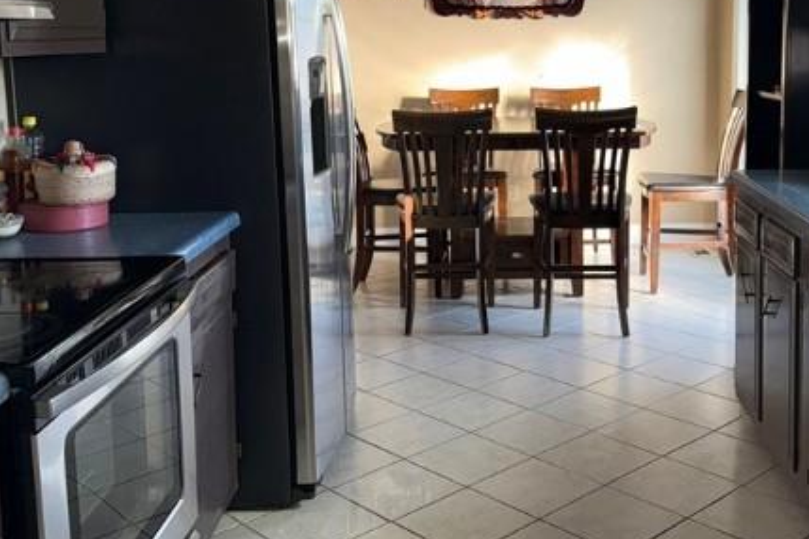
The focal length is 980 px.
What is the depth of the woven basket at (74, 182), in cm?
249.0
